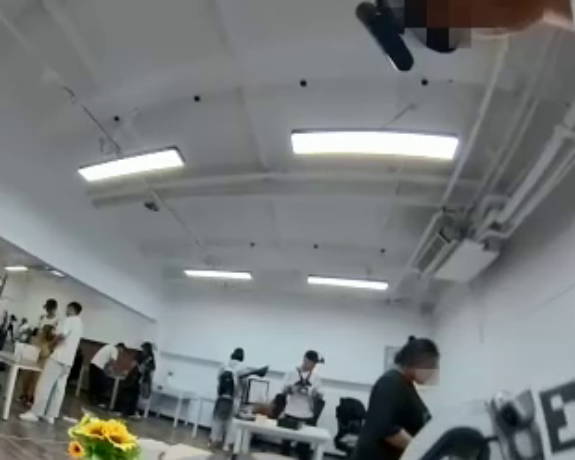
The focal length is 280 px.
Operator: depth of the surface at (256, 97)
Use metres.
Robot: 2.75 metres
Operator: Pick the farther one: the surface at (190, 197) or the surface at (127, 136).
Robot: the surface at (190, 197)
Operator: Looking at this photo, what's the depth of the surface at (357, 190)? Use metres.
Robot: 3.33 metres
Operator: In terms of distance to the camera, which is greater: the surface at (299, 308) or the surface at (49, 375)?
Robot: the surface at (299, 308)
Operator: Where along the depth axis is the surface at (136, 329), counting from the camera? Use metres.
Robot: 4.82 metres
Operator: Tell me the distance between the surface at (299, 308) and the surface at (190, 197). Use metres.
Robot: 2.84 metres
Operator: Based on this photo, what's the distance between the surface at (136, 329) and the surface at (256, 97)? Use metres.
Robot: 4.71 metres
